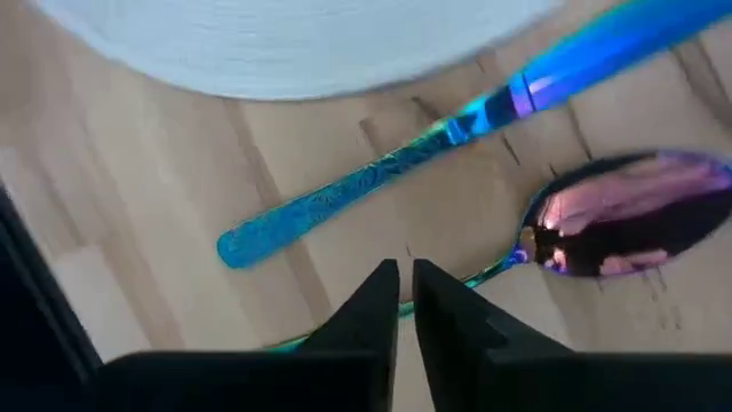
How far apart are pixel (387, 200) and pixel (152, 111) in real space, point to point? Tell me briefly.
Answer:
approx 112 millimetres
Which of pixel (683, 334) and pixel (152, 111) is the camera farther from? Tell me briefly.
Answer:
Pixel (152, 111) is the more distant one.
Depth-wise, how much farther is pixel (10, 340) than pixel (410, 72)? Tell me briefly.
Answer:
That's about 70 millimetres.
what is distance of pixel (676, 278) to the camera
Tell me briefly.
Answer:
It's about 133 millimetres away.
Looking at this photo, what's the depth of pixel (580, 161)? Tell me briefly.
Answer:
The camera is 132 millimetres from pixel (580, 161).
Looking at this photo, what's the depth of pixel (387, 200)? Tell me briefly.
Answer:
About 150 millimetres from the camera.
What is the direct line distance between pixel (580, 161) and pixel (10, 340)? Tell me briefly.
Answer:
I get 300 millimetres.
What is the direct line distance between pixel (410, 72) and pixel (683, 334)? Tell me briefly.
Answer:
Around 140 millimetres, point to point.
